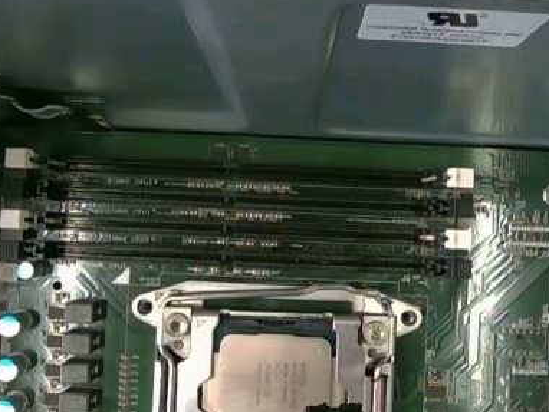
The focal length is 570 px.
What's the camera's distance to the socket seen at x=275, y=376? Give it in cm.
19 centimetres
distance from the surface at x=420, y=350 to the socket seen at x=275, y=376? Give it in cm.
5 centimetres
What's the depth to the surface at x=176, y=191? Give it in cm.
21 centimetres
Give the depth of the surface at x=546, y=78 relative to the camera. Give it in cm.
12 centimetres
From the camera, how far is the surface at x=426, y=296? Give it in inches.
8 inches
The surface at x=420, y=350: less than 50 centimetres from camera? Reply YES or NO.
YES
